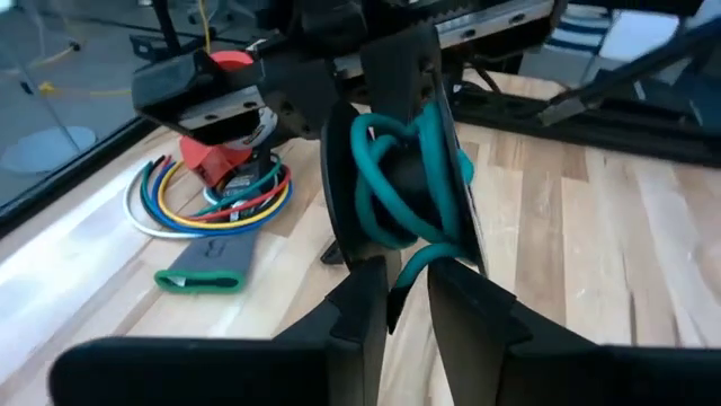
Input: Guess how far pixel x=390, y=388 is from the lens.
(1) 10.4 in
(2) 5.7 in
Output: 1
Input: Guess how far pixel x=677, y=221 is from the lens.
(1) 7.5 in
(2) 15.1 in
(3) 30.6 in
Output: 2
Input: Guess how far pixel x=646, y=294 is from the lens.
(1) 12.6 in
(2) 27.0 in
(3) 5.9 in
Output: 1
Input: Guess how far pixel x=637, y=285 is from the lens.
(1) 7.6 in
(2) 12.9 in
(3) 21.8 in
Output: 2
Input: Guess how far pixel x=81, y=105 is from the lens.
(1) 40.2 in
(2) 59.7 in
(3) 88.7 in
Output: 3
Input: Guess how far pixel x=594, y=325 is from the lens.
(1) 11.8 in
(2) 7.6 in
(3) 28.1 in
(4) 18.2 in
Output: 1
